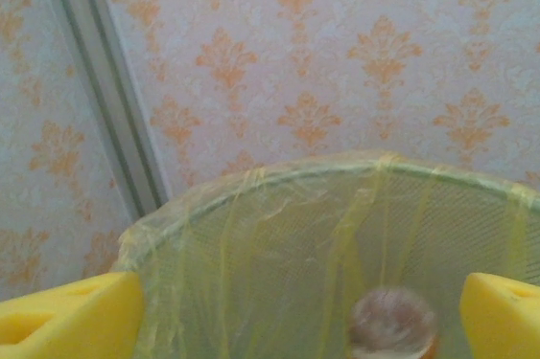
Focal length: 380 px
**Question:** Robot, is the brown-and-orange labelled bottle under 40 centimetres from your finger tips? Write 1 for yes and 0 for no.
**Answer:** 1

